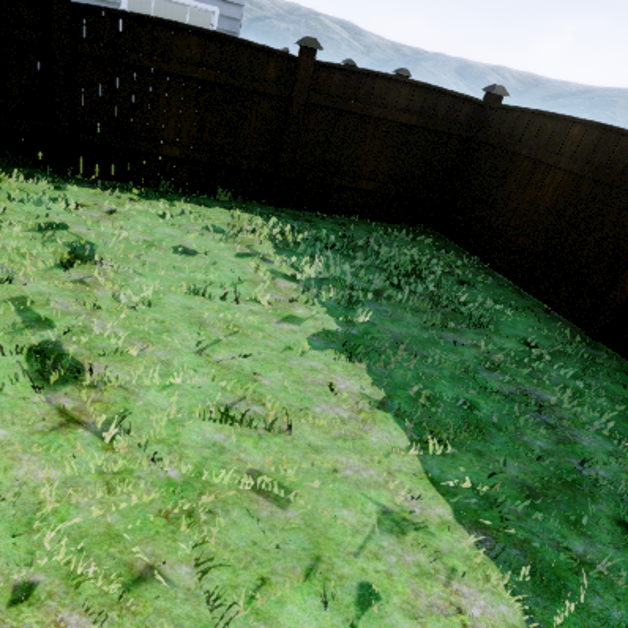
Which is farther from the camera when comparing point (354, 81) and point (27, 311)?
point (354, 81)

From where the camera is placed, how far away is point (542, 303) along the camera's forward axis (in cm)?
700

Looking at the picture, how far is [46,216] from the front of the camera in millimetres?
5314

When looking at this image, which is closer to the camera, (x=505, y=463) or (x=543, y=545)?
(x=543, y=545)

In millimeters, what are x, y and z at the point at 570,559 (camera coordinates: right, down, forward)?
(1389, 1364, 2838)

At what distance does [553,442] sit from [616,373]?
204 cm

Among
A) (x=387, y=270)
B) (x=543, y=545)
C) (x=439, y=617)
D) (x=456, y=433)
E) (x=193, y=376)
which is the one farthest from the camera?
(x=387, y=270)

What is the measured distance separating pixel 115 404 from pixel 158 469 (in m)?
0.60

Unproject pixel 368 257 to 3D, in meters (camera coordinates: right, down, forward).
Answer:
(0.66, -0.68, 6.82)

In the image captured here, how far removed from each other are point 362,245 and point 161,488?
5.40 meters

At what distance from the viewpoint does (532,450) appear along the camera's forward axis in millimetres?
3721

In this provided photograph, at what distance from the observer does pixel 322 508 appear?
2636 mm

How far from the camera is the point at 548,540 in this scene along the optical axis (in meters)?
2.93

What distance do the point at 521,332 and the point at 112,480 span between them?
15.7 feet

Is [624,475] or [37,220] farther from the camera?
[37,220]

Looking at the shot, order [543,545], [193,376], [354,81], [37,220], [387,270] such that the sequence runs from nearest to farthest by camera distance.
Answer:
[543,545] < [193,376] < [37,220] < [387,270] < [354,81]

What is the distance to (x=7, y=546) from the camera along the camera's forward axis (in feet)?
6.23

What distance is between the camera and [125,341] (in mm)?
3567

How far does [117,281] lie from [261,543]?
9.64ft

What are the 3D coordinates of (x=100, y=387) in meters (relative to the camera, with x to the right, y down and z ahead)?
(-1.33, 0.46, 2.96)

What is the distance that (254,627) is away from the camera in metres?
1.93

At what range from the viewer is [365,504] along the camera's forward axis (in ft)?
9.07

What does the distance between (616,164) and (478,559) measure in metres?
5.36
